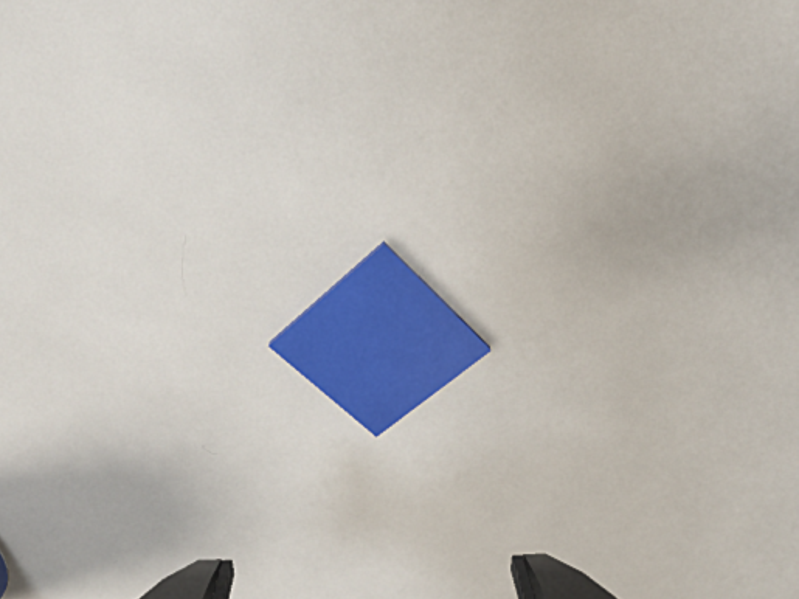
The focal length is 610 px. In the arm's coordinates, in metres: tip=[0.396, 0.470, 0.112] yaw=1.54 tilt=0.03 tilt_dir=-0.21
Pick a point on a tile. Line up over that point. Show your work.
Tile: at (379, 342)
Spot straight below the gripper: (369, 335)
Gap right in the image ≈ 0.004 m
Gap up in the image ≈ -0.003 m
Image right, in the arm's axes = (cos(yaw), sin(yaw)) = (cos(1.54), sin(1.54)) = (0.031, 1.000)
Image up, in the arm's axes = (-sin(yaw), cos(yaw)) = (-1.000, 0.031)
Move = gap right * image right + gap up * image up = 0.004 * (0.031, 1.000) + (-0.003) * (-1.000, 0.031) = (0.003, 0.004) m
Target = tip + move = (0.396, 0.470) + (0.003, 0.004) = (0.399, 0.474) m
Distance to move = sqrt(0.003^2 + 0.004^2) = 0.005 m
Lined up already (within 0.02 m)? 0.005 < 0.02, so yes
